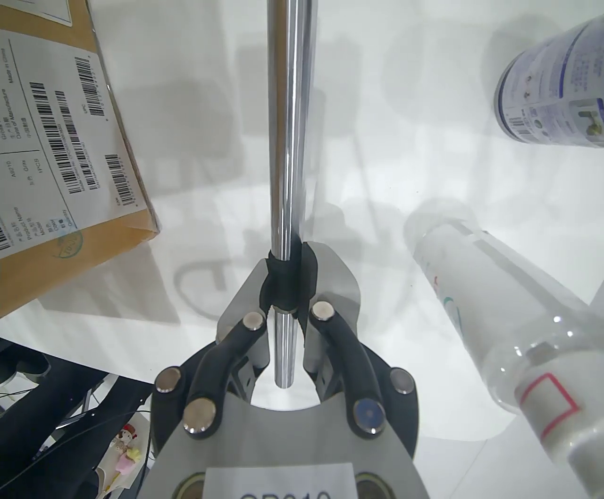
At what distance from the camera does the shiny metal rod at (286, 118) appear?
approximately 8 centimeters
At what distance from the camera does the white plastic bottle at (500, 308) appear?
approximately 7 centimeters
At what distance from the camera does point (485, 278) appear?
approximately 8 centimeters
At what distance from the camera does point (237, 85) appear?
approximately 13 centimeters
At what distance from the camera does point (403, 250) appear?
approximately 15 centimeters
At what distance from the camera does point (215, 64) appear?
approximately 12 centimeters
